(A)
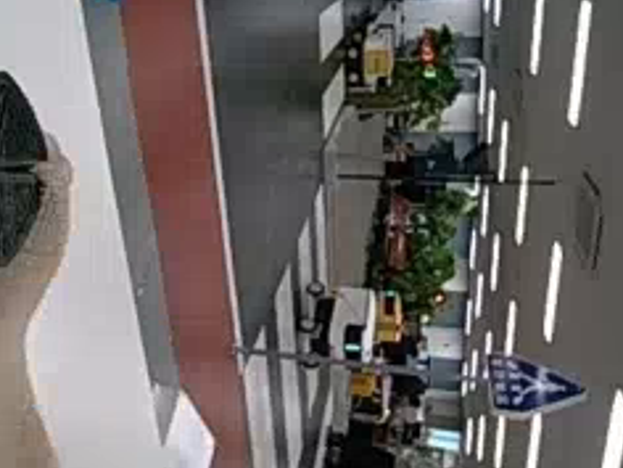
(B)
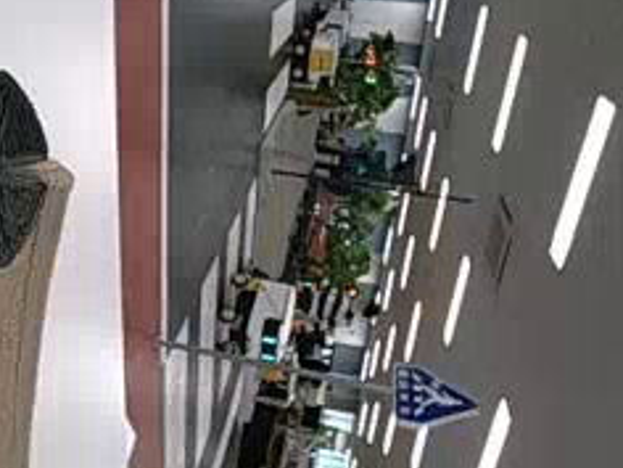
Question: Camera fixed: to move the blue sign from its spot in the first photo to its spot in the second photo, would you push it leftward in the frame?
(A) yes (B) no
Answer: (A) yes

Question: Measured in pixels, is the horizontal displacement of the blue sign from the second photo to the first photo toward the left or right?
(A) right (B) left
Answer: (A) right

